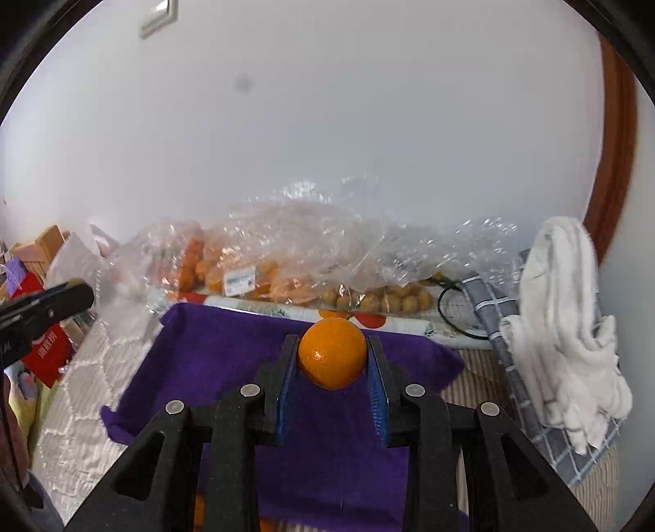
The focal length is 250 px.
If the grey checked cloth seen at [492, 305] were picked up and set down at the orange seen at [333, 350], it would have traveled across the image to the left.
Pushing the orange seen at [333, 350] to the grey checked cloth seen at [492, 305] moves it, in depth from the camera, farther
